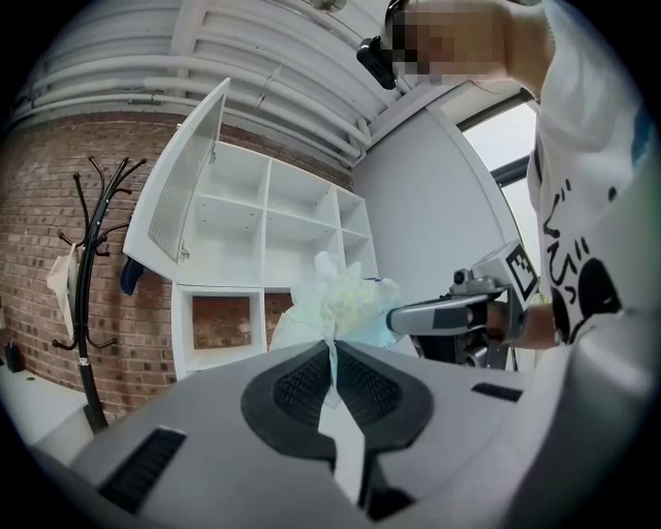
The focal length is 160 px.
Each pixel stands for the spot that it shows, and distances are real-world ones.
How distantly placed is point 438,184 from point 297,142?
1298 mm

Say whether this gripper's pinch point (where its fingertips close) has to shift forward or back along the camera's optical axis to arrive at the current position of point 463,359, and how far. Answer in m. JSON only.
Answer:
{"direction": "forward", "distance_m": 0.025}

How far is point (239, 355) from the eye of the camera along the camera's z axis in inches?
19.14

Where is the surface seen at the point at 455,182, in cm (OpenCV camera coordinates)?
(88.4, -57.3, 84.2)

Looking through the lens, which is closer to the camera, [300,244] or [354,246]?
[300,244]

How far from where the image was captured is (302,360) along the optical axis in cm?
7.6

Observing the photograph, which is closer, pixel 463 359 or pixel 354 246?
pixel 463 359

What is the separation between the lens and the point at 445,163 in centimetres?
88.9

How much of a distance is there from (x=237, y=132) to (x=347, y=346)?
5.198ft

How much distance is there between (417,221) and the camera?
1.076 meters

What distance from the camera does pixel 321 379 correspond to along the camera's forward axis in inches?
3.56

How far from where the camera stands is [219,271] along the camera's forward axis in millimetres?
646

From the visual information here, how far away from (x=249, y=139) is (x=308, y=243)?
3.315 feet

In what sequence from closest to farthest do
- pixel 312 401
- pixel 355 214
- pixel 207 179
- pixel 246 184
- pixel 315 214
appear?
pixel 312 401
pixel 207 179
pixel 246 184
pixel 315 214
pixel 355 214

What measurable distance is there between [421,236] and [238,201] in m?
1.161

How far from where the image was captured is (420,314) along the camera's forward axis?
5.17 inches

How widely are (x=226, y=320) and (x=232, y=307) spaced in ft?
0.240

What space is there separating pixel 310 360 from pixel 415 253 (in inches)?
47.17

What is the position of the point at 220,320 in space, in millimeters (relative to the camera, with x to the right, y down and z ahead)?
(-527, 275, 640)

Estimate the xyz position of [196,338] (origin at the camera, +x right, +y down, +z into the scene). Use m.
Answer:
(-0.612, 0.344, 0.549)

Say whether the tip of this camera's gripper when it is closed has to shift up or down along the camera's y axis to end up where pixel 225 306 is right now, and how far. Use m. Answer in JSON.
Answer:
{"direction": "down", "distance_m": 0.156}

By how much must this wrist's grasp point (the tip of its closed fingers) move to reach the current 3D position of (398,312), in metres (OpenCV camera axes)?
(0.060, -0.005, 0.034)

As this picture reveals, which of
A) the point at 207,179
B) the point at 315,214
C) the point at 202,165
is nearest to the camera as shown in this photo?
the point at 202,165

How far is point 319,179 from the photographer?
866 millimetres

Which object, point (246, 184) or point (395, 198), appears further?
point (395, 198)

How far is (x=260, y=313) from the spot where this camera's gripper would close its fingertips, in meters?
0.478

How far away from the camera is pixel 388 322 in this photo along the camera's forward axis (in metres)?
0.147
